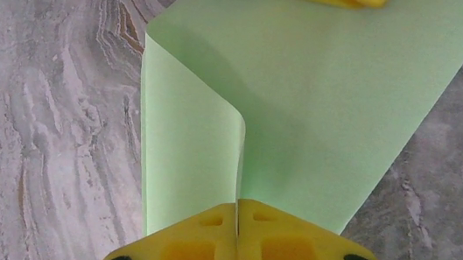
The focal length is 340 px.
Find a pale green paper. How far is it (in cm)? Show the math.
Location: (333, 87)
Opposite edges: (144, 70), (458, 67)
Span in the image = sqrt((458 - 144)^2 + (70 - 67)^2) = 314 px
Actual span: about 10.5 cm
Depth = focal length * actual span / span in the image = 340 * 10.5 / 314 = 11.4 cm
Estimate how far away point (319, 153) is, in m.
0.103
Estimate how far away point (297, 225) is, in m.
0.075
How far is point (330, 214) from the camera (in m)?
0.100
